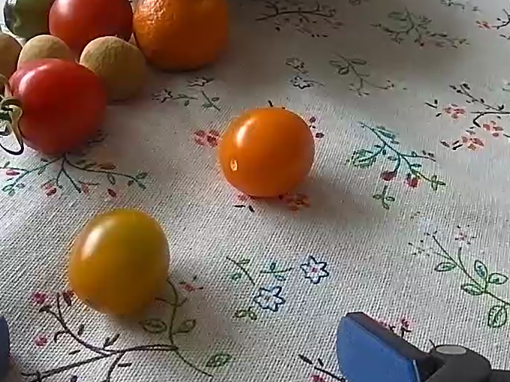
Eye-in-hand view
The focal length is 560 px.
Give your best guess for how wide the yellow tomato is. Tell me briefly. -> The span of the yellow tomato from edge to edge is 2.8 centimeters.
